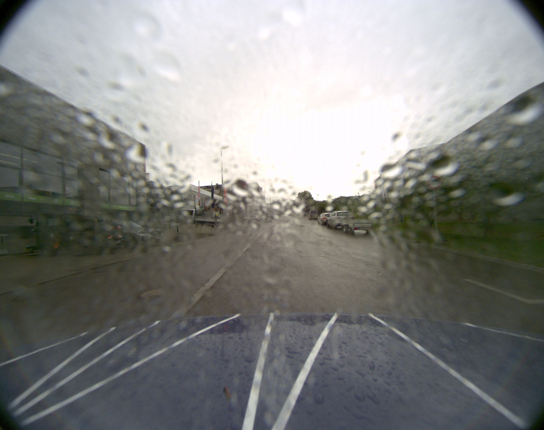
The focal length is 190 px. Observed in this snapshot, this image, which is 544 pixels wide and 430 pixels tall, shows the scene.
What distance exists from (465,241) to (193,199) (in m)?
28.8

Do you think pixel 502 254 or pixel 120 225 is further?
pixel 120 225

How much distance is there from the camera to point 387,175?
37020 mm

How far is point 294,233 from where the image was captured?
1589 centimetres

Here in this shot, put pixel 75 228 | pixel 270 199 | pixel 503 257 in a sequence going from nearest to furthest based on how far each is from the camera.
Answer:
pixel 503 257 → pixel 75 228 → pixel 270 199

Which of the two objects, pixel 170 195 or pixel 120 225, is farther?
pixel 170 195

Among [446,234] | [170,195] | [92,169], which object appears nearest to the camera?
[446,234]

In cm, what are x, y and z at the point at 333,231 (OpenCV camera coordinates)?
(523, 122, 1665)

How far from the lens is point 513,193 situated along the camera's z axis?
7683 millimetres

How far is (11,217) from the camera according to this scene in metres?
9.30

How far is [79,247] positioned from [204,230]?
9.41 metres

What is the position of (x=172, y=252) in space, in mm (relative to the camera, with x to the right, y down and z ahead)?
(-4821, 1702, 9136)

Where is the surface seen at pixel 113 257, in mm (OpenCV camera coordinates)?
(-7073, 1787, 8439)

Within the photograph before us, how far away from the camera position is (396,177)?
1289 inches

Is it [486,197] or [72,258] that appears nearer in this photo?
[486,197]

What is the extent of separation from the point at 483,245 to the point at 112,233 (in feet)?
52.2

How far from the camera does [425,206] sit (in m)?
10.1

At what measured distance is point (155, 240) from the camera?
10.5 m

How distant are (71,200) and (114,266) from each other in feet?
28.8

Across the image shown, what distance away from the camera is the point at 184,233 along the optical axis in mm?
17704

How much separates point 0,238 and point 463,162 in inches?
814

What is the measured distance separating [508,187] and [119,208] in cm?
2309

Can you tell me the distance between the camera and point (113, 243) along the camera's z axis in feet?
28.6
